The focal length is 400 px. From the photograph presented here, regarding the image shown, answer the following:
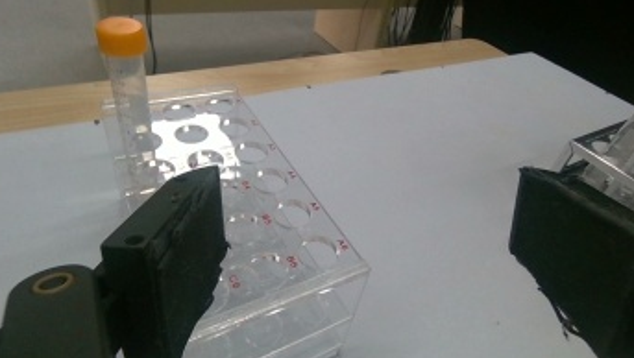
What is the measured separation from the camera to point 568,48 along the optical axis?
3.711ft

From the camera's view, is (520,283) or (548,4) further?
(548,4)

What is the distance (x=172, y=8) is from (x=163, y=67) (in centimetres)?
44.8

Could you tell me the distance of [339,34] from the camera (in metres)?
2.114

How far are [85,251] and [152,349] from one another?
0.642 feet

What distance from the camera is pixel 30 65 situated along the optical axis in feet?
5.534

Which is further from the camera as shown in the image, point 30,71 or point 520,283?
point 30,71

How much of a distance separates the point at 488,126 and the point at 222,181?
31.8 cm

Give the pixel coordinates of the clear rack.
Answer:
(241, 231)

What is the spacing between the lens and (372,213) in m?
0.291

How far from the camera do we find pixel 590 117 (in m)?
0.463

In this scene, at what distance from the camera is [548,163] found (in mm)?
375

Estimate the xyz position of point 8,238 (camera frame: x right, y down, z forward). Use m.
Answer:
(-0.178, 0.035, 0.233)

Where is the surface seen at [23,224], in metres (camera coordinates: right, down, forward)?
(-0.176, 0.027, 0.243)

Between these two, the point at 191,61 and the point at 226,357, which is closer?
the point at 226,357

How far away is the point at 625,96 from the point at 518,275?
1057 millimetres

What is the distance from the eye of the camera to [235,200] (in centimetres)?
18.6

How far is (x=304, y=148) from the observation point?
0.339m
